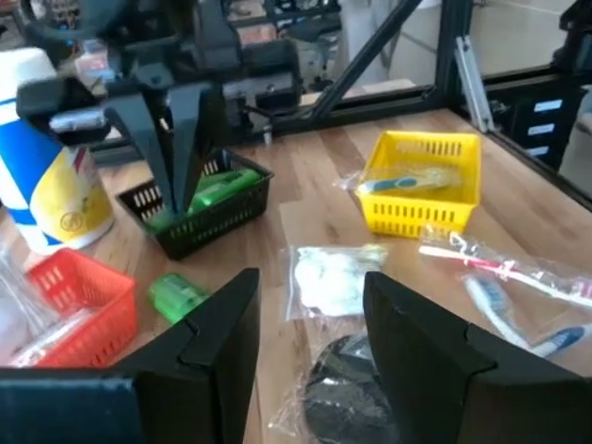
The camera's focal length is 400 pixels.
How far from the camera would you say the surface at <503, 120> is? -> Around 70.3 centimetres.
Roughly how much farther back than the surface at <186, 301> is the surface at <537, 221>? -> Around 8.0 centimetres.
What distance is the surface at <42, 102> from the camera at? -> Around 25.1 centimetres.
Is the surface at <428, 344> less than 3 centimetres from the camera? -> No.
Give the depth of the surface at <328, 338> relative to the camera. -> Around 32.4 centimetres.
